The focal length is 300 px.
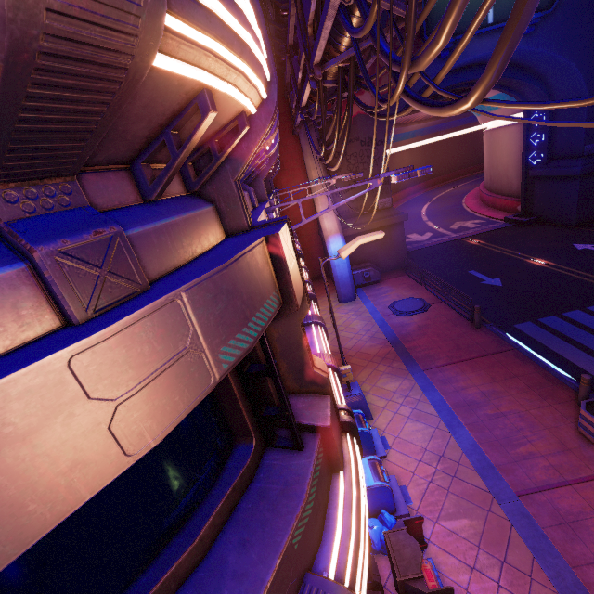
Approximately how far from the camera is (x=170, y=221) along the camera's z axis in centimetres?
215

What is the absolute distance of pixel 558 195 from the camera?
2238cm

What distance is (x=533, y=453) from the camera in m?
7.85

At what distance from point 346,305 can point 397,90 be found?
47.7ft

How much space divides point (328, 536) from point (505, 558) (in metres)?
5.80

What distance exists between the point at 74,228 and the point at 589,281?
20.6 metres

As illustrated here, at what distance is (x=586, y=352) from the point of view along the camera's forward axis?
10781 mm

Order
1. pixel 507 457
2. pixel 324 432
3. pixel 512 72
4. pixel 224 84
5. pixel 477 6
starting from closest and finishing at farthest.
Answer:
pixel 224 84, pixel 324 432, pixel 507 457, pixel 477 6, pixel 512 72

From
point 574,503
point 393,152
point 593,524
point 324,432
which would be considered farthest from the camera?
point 393,152

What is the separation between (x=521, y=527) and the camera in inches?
255

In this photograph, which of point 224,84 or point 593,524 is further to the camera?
point 593,524

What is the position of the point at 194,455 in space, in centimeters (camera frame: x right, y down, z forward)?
(-89, 137, 257)

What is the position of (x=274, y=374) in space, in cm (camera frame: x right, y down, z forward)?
(-22, 74, 285)

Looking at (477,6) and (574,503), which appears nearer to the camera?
(574,503)

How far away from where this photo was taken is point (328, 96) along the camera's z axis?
12805 millimetres

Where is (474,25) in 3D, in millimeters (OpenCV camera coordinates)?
(2429, -3710, 4059)

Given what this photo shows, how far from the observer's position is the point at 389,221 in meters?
20.6

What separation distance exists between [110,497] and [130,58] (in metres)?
2.53

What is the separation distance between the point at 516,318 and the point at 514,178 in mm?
21262

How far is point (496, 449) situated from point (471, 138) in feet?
223

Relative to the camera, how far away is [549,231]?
22.1 metres

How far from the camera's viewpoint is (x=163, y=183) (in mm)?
2068
